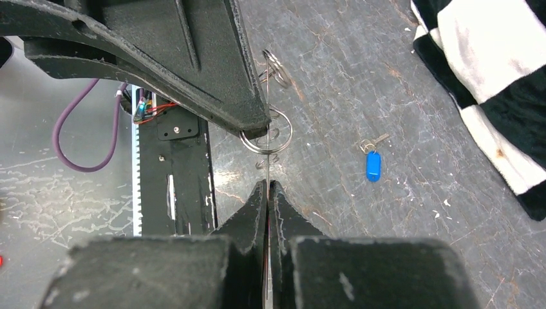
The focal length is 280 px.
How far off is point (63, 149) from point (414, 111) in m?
0.59

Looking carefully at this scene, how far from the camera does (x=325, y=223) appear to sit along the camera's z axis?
42.0cm

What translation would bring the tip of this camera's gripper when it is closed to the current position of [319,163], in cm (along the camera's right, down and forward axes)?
(7.8, -0.3, 29.6)

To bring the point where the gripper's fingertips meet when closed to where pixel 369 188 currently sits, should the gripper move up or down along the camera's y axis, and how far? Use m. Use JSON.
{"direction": "down", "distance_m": 0.035}

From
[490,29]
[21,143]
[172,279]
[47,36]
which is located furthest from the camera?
[21,143]

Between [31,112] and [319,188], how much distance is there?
0.52m

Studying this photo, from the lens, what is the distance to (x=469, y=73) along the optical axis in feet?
1.38

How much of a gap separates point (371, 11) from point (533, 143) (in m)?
0.34

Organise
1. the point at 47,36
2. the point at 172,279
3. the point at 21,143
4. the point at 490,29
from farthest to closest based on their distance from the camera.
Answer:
the point at 21,143 → the point at 490,29 → the point at 47,36 → the point at 172,279

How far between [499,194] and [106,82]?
0.68 m

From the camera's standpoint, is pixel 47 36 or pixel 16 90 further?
pixel 16 90

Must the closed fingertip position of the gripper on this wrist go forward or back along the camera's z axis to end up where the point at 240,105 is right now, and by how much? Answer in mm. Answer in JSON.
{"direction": "back", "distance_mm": 31}

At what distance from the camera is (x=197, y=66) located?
0.12 m

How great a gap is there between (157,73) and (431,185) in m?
0.44

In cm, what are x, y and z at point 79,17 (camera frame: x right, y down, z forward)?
(-7.4, -5.3, 10.6)

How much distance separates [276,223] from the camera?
3.48 inches

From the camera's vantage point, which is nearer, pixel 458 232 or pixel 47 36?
pixel 47 36

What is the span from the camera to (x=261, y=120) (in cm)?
11.9

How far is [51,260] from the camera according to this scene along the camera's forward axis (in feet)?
1.38

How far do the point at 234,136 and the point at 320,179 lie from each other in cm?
15.8

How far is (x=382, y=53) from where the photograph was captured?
19.41 inches

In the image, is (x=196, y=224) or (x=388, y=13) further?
(x=388, y=13)

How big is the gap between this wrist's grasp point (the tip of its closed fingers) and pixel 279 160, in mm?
301

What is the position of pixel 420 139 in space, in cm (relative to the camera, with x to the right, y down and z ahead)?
(24.0, -2.6, 44.8)

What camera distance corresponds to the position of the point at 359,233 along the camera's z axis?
41.4 cm

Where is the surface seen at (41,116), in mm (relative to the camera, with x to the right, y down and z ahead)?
(-408, -69, 489)

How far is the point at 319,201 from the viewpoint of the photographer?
429 millimetres
